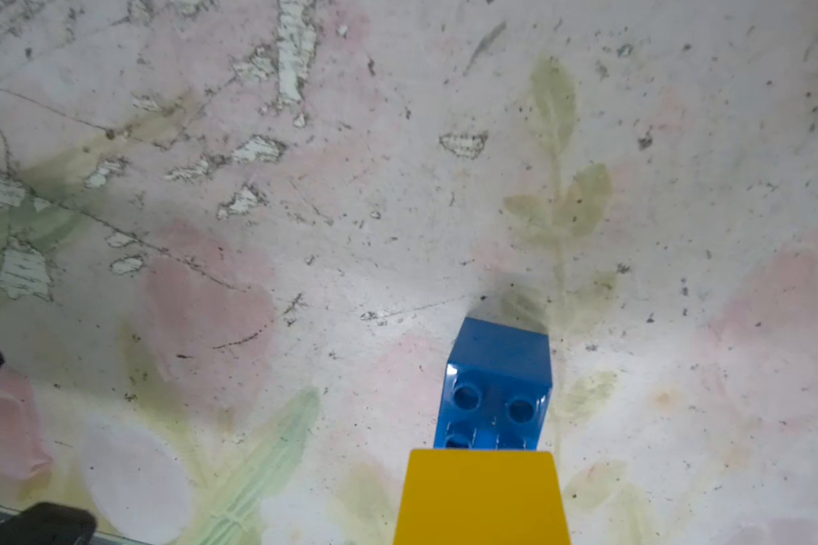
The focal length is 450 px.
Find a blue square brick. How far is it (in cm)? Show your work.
Location: (495, 398)
Edges: (444, 381), (548, 400)
Size in the image = √((548 − 444)² + (400 − 381)²) = 106 px
Real size ≈ 3.1 cm
Depth = focal length × real size / size in the image = 450 × 3.1 / 106 = 13.2 cm
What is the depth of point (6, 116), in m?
0.163
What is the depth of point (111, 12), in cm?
14.7
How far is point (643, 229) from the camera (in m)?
0.150
